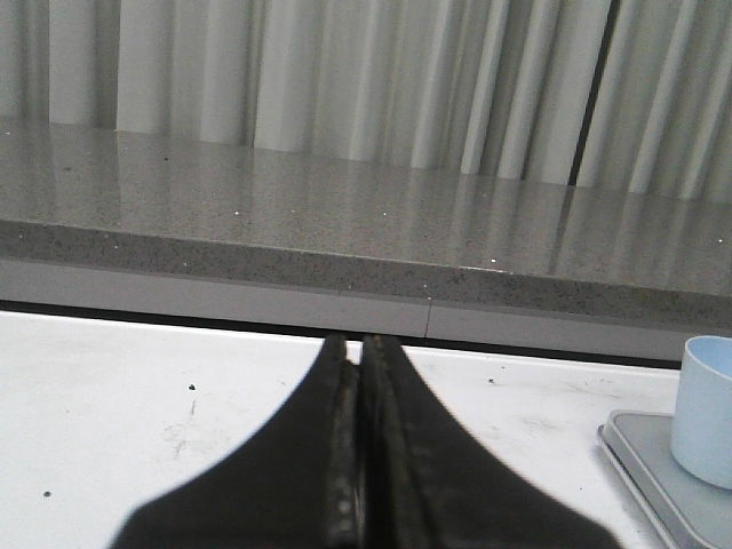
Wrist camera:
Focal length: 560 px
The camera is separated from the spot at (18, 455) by 38.0 centimetres.
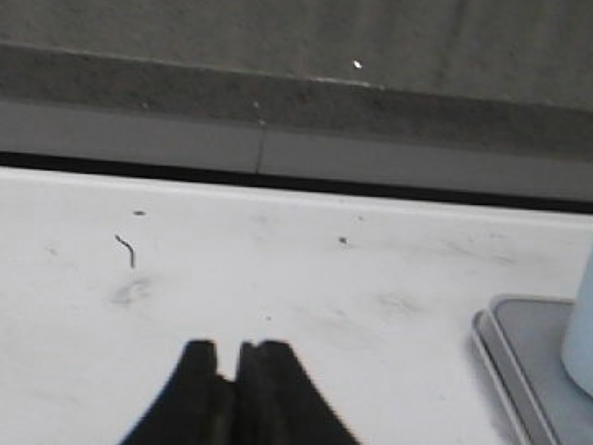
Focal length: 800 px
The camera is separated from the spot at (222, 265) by 53.0 centimetres.
